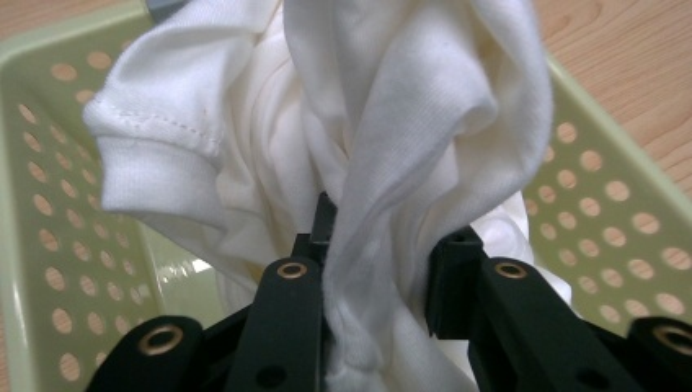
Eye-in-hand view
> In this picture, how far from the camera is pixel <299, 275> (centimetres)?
Around 7.3 centimetres.
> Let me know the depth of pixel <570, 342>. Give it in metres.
The camera is 0.054 metres from pixel <570, 342>.
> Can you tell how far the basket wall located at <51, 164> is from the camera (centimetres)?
Approximately 14.5 centimetres.
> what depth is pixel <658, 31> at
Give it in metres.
That's 0.269 metres.
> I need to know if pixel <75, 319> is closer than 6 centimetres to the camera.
No
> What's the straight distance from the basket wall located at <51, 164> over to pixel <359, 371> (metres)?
About 0.152 metres apart.
